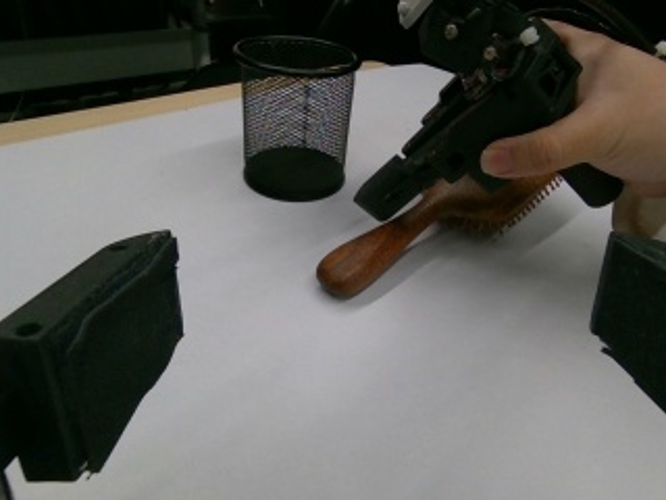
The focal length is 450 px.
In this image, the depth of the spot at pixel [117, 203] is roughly 33 centimeters.
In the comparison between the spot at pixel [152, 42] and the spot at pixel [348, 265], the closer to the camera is the spot at pixel [348, 265].
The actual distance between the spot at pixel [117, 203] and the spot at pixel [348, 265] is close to 18 centimeters.
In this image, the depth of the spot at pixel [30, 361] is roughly 6 centimeters.
